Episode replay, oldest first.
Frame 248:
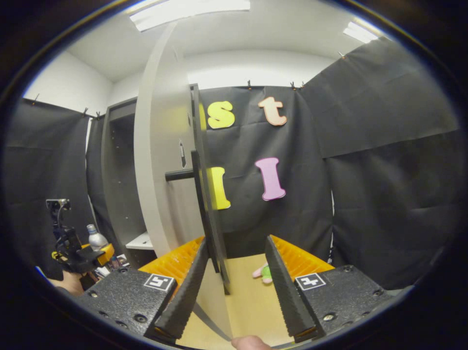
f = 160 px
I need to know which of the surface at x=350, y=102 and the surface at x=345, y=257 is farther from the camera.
The surface at x=345, y=257
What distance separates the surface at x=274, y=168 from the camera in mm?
About 1021 millimetres
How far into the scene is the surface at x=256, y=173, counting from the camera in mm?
About 1019 millimetres
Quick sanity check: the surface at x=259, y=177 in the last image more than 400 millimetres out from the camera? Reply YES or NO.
YES
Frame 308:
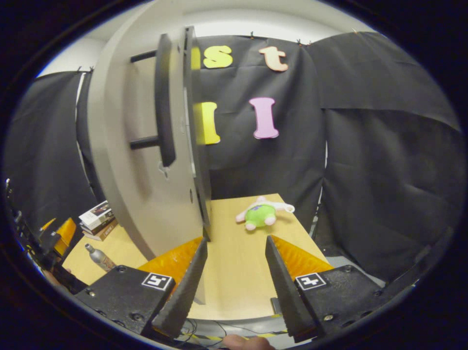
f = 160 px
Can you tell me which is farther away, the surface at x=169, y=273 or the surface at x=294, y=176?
The surface at x=294, y=176
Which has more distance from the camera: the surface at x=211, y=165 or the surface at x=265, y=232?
The surface at x=211, y=165
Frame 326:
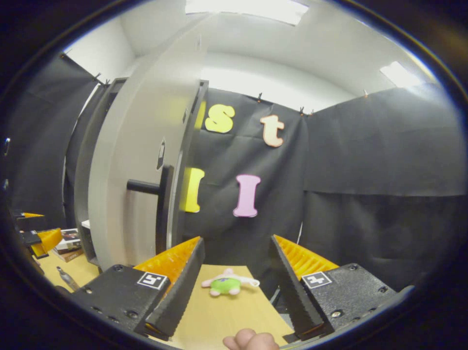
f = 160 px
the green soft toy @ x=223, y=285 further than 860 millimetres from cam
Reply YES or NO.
NO
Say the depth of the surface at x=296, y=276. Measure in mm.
About 77 millimetres
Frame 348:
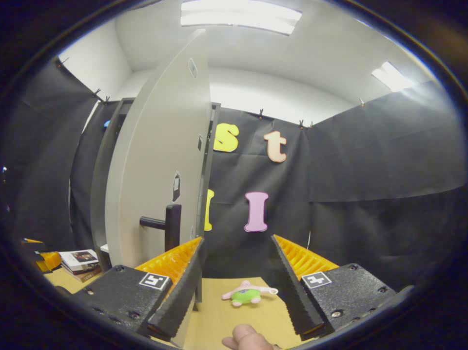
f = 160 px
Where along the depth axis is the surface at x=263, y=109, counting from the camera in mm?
About 1333 millimetres
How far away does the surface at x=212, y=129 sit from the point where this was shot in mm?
About 526 millimetres
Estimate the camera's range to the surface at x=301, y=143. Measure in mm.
About 1226 millimetres
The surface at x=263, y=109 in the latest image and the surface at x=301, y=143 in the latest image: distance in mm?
About 499 millimetres
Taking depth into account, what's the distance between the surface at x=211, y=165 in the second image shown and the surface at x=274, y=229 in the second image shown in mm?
About 555 millimetres
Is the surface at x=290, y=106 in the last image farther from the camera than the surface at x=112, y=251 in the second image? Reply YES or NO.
YES
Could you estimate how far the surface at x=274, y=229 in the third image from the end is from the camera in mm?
About 642 millimetres
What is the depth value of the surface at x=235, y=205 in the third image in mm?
About 975 millimetres
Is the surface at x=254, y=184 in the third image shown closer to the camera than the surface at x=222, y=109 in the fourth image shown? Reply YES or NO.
YES
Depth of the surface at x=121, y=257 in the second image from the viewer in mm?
About 501 millimetres
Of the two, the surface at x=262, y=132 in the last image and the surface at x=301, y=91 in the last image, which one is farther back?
The surface at x=301, y=91 in the last image
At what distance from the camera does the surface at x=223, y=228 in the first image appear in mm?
About 932 millimetres
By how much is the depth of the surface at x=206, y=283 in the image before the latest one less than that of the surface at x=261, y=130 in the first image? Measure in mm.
504 millimetres
